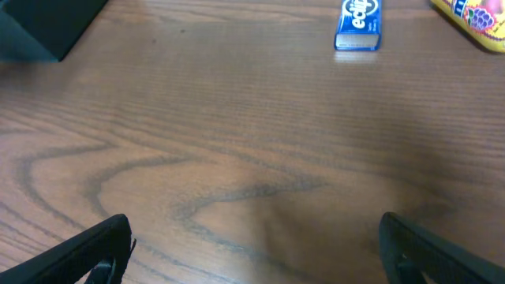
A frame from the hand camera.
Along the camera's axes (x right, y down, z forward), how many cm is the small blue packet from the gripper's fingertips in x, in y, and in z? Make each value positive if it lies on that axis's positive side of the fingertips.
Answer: (9.6, -12.7, 13.1)
